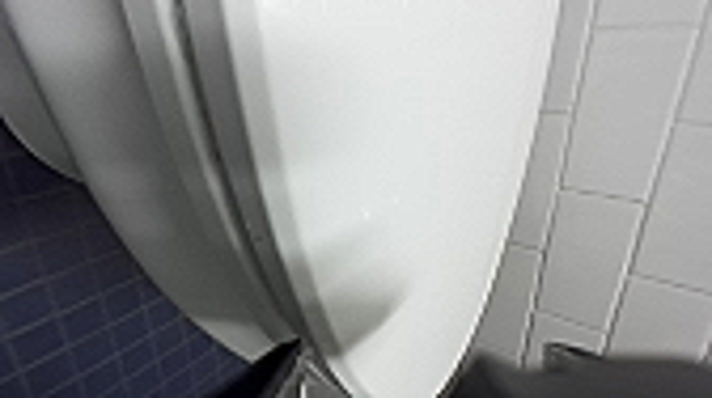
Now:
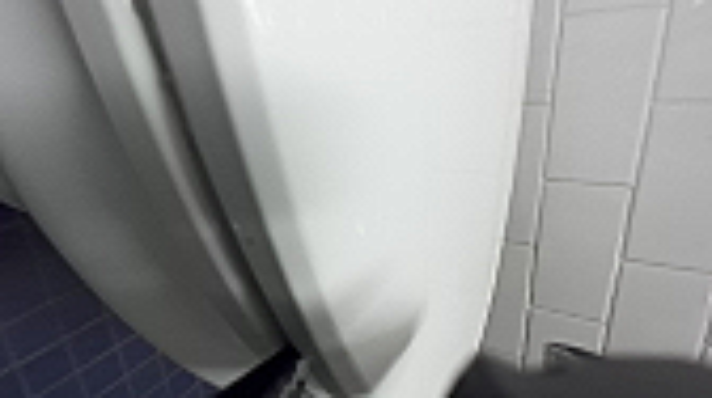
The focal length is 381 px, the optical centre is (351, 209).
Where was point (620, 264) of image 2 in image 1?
[626, 278]
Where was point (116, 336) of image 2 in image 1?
[145, 297]
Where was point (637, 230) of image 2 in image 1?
[646, 246]
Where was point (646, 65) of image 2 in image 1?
[672, 84]
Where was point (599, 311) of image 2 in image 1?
[602, 320]
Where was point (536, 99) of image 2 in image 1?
[556, 107]
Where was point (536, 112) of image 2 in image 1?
[554, 121]
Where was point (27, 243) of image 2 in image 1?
[73, 207]
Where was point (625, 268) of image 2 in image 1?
[630, 282]
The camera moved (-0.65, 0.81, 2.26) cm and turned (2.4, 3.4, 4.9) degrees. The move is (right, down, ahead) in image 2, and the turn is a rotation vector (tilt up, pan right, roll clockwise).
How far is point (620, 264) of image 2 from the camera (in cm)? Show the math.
Same point in image 1: (626, 278)
Lens distortion: small
Corrected for the turn = (626, 278) rotated by (-2.4, -3.4, -4.9) degrees = (600, 269)
Shift in x = 600 - 620 = -20 px
Pixels from centre = 600 - 351 = 249 px
Depth = (focal length * move right - pixels from centre * move ahead) / shift = (381 * (-0.65) - 249 * 2.26) / (-20) = (-247.65 - 562.74) / (-20) = -810.39 / (-20) = 40.5 cm
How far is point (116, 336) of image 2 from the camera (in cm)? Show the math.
Same point in image 1: (145, 297)
Lens distortion: small
Corrected for the turn = (145, 297) rotated by (-2.4, -3.4, -4.9) degrees = (122, 337)
Shift in x = 122 - 116 = 6 px, too small to triangulate
Estimated depth ~ 50.8 cm
